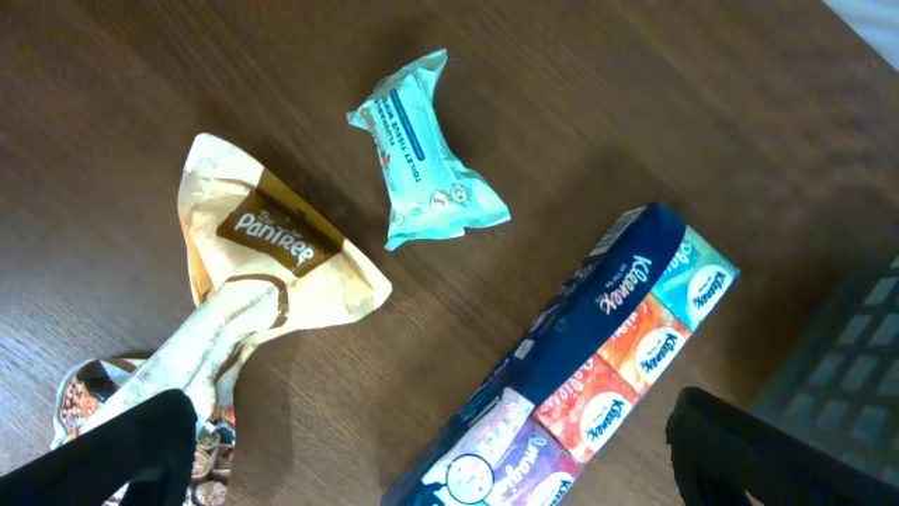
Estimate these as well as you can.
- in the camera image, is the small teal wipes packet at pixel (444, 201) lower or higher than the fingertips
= Higher.
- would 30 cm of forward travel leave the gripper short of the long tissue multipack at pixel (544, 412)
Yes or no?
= No.
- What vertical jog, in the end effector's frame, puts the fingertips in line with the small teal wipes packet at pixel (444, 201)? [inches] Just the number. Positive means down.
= 0.9
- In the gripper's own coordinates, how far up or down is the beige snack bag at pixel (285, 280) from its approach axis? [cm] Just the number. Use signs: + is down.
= 6.1
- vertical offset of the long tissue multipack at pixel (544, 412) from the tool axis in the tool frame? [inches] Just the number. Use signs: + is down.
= 5.0
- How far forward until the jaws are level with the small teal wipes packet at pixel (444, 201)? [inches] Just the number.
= 7.8
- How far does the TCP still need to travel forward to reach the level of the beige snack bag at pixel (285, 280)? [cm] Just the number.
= 16.5
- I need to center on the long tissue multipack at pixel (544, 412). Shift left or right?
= right
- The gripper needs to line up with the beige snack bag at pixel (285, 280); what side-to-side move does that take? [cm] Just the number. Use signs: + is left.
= 9.7
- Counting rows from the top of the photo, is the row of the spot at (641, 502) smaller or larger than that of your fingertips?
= Larger.
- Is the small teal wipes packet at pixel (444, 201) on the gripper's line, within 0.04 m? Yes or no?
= Yes.
